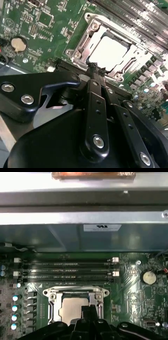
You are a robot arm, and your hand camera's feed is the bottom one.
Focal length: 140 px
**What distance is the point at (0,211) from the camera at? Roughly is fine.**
8 centimetres

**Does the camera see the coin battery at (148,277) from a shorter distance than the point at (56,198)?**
Nope

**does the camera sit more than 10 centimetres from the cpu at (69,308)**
Yep

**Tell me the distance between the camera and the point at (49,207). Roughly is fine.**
8 centimetres

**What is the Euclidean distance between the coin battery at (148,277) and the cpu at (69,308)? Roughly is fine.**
13 centimetres

